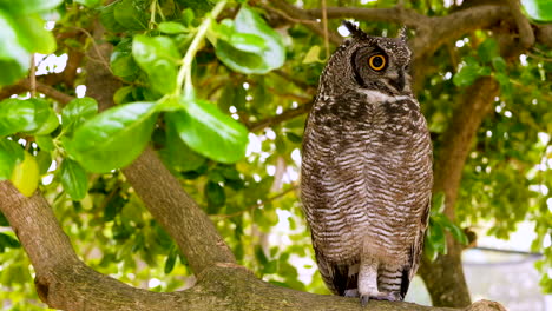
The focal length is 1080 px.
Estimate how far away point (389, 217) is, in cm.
167.9
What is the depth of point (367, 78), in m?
1.650
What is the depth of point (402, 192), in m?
1.647
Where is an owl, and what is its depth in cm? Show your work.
Position in the image: (367, 170)
Opposite edges: (365, 33), (367, 302)
Size in pixels = √((367 - 365)² + (302 - 33)²) = 269 px
True size ≈ 41.0 cm
Distance = focal length × true size / size in pixels = 1080 × 41.0 / 269 = 164.6 cm
